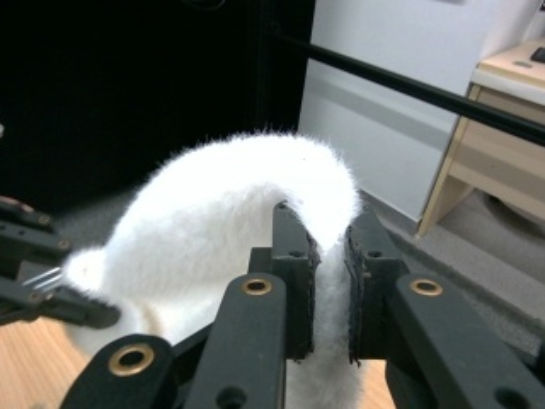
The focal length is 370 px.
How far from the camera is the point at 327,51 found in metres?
1.186

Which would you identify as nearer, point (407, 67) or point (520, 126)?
point (520, 126)

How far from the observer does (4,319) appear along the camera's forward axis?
0.195m

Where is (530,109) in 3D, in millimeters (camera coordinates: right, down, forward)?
(769, -282, 1060)

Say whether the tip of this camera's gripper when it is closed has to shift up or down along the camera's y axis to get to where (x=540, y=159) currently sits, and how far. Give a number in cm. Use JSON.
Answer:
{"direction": "up", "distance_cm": 14.8}

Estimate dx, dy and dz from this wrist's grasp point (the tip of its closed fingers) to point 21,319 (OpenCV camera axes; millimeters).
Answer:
(-147, 55, 89)

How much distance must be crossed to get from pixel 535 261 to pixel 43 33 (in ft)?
6.361

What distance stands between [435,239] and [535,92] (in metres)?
0.692

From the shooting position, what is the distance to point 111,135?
4.891ft

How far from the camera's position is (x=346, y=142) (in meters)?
1.622

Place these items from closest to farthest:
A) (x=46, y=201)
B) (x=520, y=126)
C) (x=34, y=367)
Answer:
(x=34, y=367)
(x=520, y=126)
(x=46, y=201)

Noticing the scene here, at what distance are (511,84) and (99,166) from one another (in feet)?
4.939

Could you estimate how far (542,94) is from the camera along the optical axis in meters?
1.012

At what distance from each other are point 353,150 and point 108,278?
1.500 meters

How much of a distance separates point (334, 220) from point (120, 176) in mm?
1677

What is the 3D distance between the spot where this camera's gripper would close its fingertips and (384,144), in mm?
1459

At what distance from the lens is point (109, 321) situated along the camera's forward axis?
0.727ft

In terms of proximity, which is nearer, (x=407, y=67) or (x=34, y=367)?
(x=34, y=367)

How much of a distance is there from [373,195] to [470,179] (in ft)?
1.394

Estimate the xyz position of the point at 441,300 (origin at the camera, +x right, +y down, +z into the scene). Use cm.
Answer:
(3.0, 1.7, 6.4)

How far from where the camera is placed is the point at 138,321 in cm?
21.3

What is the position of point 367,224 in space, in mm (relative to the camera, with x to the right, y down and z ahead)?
(24, 5, 94)

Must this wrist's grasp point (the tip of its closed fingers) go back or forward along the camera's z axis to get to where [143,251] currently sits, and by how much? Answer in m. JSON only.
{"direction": "forward", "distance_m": 0.072}

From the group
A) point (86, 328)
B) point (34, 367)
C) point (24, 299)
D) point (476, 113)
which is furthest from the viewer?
point (476, 113)

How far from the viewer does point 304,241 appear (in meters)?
0.087

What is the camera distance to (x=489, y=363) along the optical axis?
1.94 inches

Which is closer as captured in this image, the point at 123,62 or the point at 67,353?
the point at 67,353
